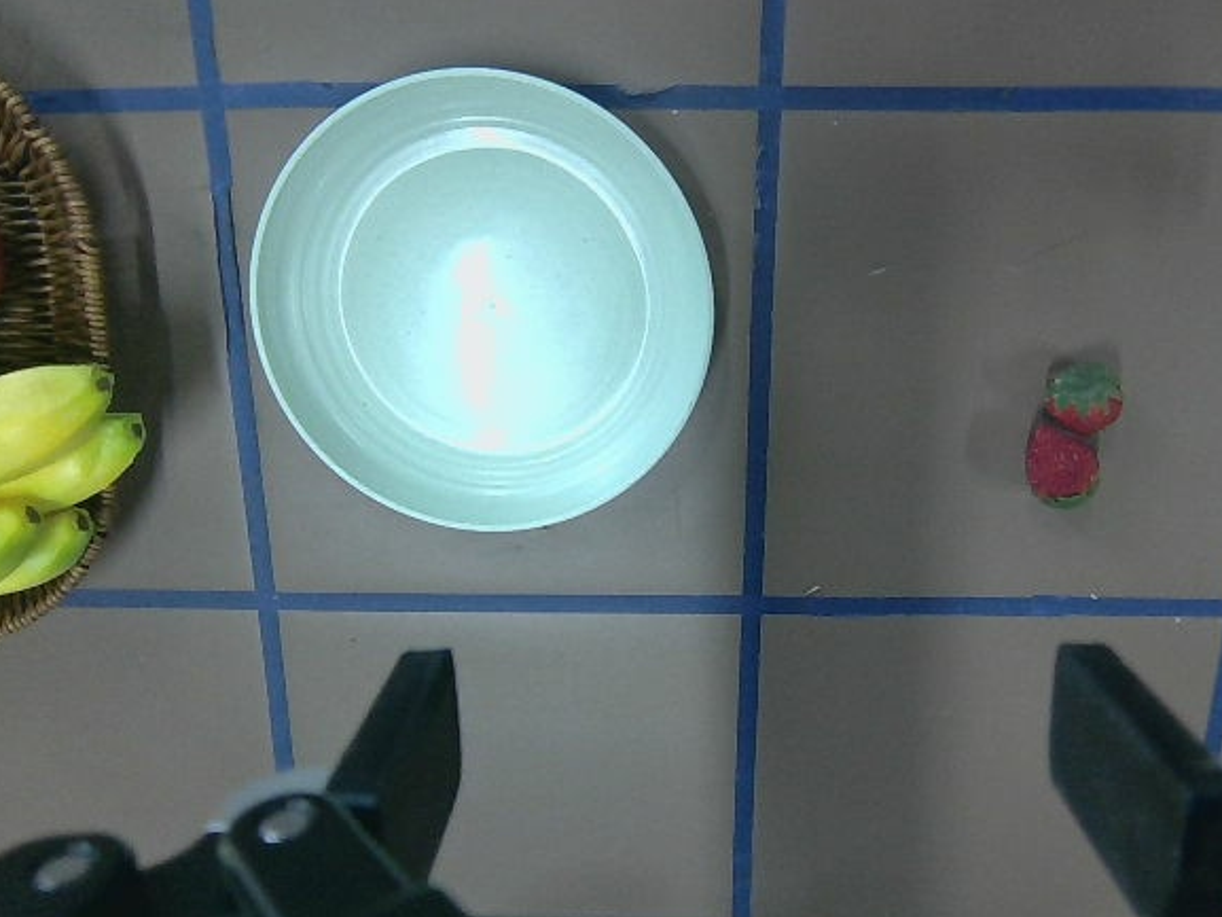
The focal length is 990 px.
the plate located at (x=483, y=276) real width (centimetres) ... 19.7
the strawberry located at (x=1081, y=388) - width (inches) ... 1.2
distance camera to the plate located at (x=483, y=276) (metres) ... 0.437
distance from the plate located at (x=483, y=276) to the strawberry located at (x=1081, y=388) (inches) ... 10.5
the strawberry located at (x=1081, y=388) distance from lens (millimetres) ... 433
